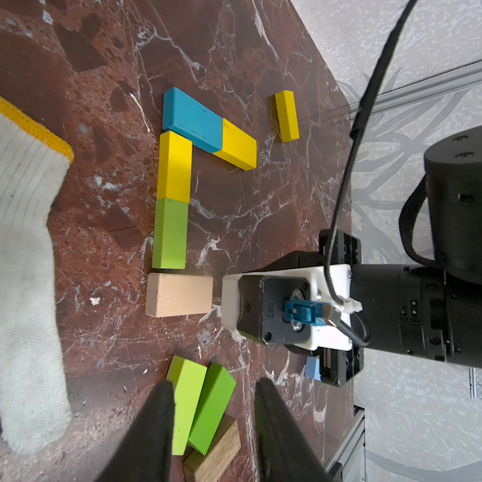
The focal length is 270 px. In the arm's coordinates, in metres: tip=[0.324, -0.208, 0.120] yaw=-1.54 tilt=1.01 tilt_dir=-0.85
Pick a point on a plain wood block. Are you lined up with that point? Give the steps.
Plain wood block: at (177, 293)
Going straight down, the gripper lands at: (77, 342)
Error right in the image ~ 0.066 m
Error up in the image ~ 0.023 m
Image right, in the arm's axes = (cos(yaw), sin(yaw)) = (cos(-1.54), sin(-1.54)) = (0.031, -1.000)
Image up, in the arm's axes = (-sin(yaw), cos(yaw)) = (1.000, 0.031)
Move = error right * image right + error up * image up = 0.066 * (0.031, -1.000) + 0.023 * (1.000, 0.031) = (0.025, -0.065) m
New position = tip + move = (0.324, -0.208) + (0.025, -0.065) = (0.349, -0.273) m
Length of the move = sqrt(0.025**2 + (-0.065)**2) = 0.070 m
Lined up (within 0.02 m)? 0.070 >= 0.02, so no
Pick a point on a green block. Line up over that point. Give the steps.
Green block: at (217, 390)
Going straight down, the gripper lands at: (77, 342)
Error right in the image ~ 0.115 m
Error up in the image ~ -0.059 m
Image right, in the arm's axes = (cos(yaw), sin(yaw)) = (cos(-1.54), sin(-1.54)) = (0.031, -1.000)
Image up, in the arm's axes = (-sin(yaw), cos(yaw)) = (1.000, 0.031)
Move = error right * image right + error up * image up = 0.115 * (0.031, -1.000) + (-0.059) * (1.000, 0.031) = (-0.055, -0.117) m
New position = tip + move = (0.324, -0.208) + (-0.055, -0.117) = (0.269, -0.325) m
Length of the move = sqrt((-0.055)**2 + (-0.117)**2) = 0.129 m
Lined up to begin with (within 0.02 m)? 0.129 >= 0.02, so no
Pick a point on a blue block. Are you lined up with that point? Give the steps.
Blue block: at (188, 117)
Going straight down, the gripper lands at: (77, 342)
Error right in the image ~ 0.072 m
Error up in the image ~ 0.157 m
Image right, in the arm's axes = (cos(yaw), sin(yaw)) = (cos(-1.54), sin(-1.54)) = (0.031, -1.000)
Image up, in the arm's axes = (-sin(yaw), cos(yaw)) = (1.000, 0.031)
Move = error right * image right + error up * image up = 0.072 * (0.031, -1.000) + 0.157 * (1.000, 0.031) = (0.159, -0.067) m
New position = tip + move = (0.324, -0.208) + (0.159, -0.067) = (0.483, -0.275) m
Length of the move = sqrt(0.159**2 + (-0.067)**2) = 0.173 m
Lined up (within 0.02 m)? 0.173 >= 0.02, so no
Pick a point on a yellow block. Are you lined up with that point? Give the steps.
Yellow block: at (239, 144)
Going straight down, the gripper lands at: (77, 342)
Error right in the image ~ 0.144 m
Error up in the image ~ 0.159 m
Image right, in the arm's axes = (cos(yaw), sin(yaw)) = (cos(-1.54), sin(-1.54)) = (0.031, -1.000)
Image up, in the arm's axes = (-sin(yaw), cos(yaw)) = (1.000, 0.031)
Move = error right * image right + error up * image up = 0.144 * (0.031, -1.000) + 0.159 * (1.000, 0.031) = (0.163, -0.139) m
New position = tip + move = (0.324, -0.208) + (0.163, -0.139) = (0.487, -0.347) m
Length of the move = sqrt(0.163**2 + (-0.139)**2) = 0.214 m
Lined up (within 0.02 m)? 0.214 >= 0.02, so no
